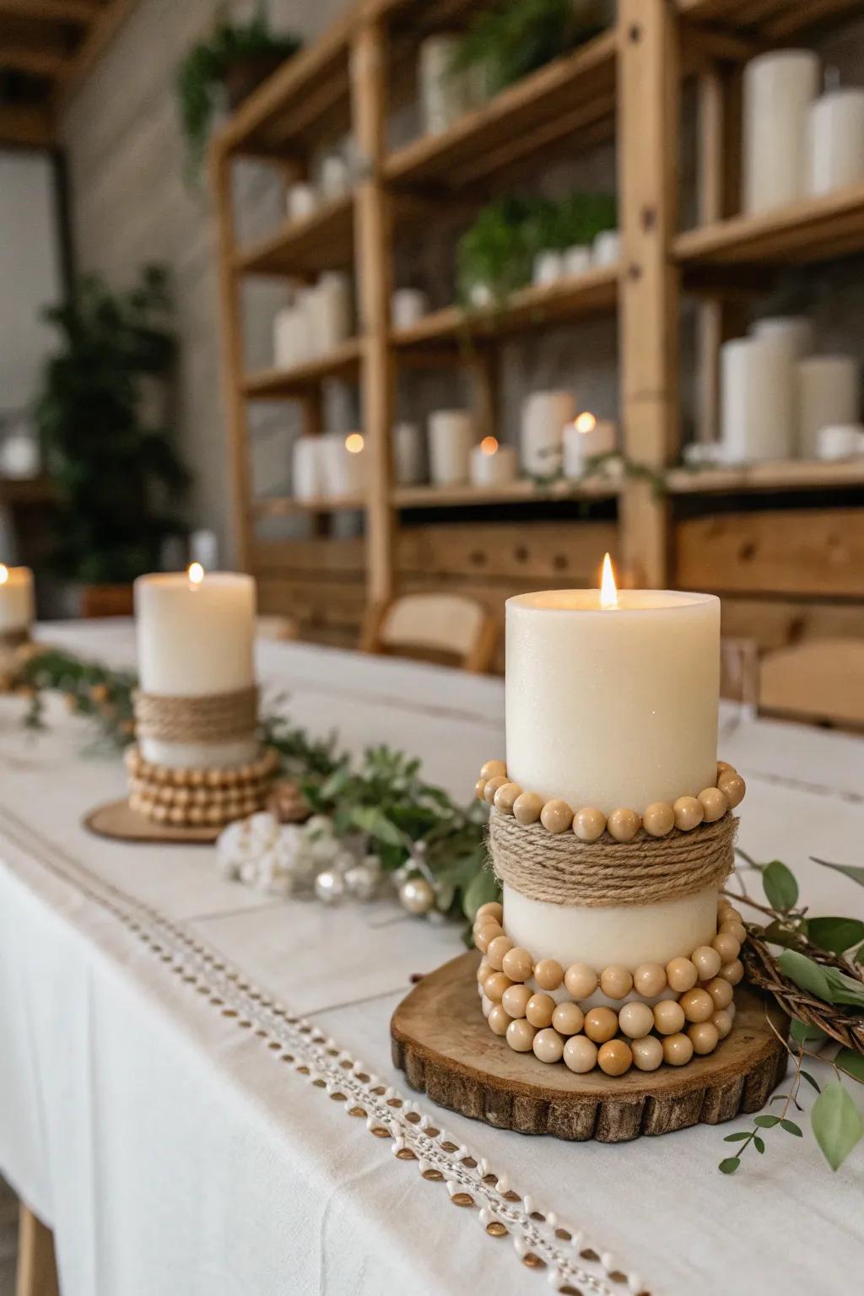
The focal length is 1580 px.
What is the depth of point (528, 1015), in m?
0.658
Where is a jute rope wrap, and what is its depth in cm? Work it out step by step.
Position in the image: (609, 862)
Endpoints: (493, 862), (731, 865)
Size in the image = √((731 − 493)² + (865 − 862)²) = 238 px
Actual size ≈ 9.9 cm
Depth = focal length × actual size / size in the image = 1580 × 9.9 / 238 = 65.7 cm
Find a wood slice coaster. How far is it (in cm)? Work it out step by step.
Position in the image: (561, 1094)
Endpoints: (394, 1051), (771, 1090)
Size in the image = √((771 − 394)² + (1090 − 1051)²) = 379 px
Actual size ≈ 15.4 cm
Depth = focal length × actual size / size in the image = 1580 × 15.4 / 379 = 64.2 cm
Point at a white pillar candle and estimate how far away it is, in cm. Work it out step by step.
Position in the image: (195, 652)
Endpoints: (189, 572), (200, 766)
Size in the image = √((200 − 189)² + (766 − 572)²) = 194 px
Actual size ≈ 12.3 cm
Depth = focal length × actual size / size in the image = 1580 × 12.3 / 194 = 100.2 cm
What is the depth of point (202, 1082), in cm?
69.3
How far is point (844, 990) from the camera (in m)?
0.643
